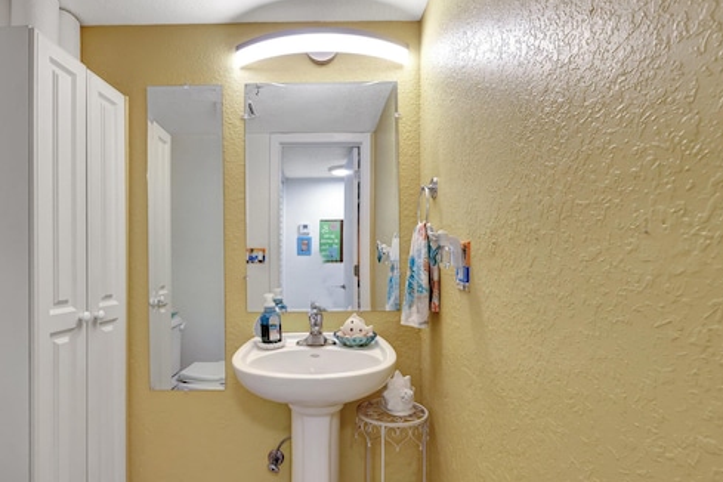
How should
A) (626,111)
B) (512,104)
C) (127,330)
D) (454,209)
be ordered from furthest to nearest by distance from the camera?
(127,330) > (454,209) > (512,104) > (626,111)

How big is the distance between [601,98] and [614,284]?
0.28 meters

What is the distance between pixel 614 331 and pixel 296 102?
4.91 feet

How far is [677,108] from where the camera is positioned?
0.54m

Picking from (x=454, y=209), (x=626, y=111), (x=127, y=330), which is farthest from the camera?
(x=127, y=330)

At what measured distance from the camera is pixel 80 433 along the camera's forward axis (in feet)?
4.32

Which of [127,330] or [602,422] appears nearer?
[602,422]

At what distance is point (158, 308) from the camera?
5.55ft

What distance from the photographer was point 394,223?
181 cm

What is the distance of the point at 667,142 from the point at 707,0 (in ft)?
0.49

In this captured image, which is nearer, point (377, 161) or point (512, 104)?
point (512, 104)

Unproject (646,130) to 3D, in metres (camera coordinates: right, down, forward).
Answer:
(0.36, -0.14, 0.59)

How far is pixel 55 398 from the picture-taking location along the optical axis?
1.20 metres

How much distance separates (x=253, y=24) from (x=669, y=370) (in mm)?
1836

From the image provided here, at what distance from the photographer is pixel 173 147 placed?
5.69ft

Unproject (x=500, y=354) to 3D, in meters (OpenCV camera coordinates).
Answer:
(0.33, 0.27, 1.03)

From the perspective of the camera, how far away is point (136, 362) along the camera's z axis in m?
1.69

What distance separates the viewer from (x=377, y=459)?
1.76 meters

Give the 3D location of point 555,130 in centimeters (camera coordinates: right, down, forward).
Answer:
(34, -20, 81)

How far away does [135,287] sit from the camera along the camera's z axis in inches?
66.8

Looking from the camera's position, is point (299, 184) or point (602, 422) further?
point (299, 184)

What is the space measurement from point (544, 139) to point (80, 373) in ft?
5.05

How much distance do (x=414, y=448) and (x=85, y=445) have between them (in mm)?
1271
